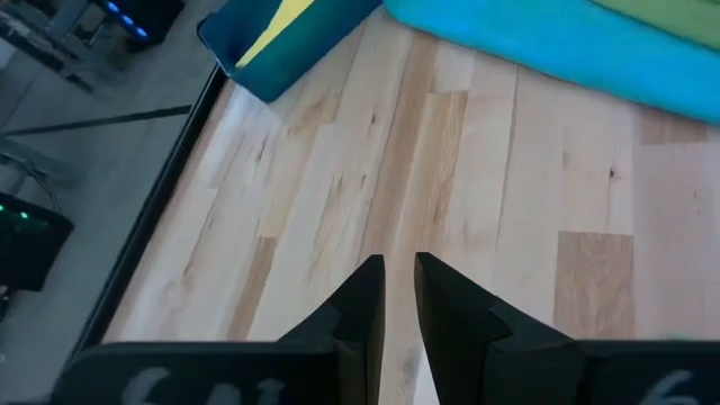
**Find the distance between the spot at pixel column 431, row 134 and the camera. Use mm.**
About 365 millimeters from the camera.

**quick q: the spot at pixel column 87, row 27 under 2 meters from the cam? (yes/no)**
No.

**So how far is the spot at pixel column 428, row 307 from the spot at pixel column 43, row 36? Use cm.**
I'd say 362.9 centimeters.

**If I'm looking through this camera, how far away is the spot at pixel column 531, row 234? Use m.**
Close to 0.282 meters.

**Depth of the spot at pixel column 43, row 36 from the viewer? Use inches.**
It's about 102.0 inches away.

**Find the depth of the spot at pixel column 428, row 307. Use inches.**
Close to 3.5 inches.

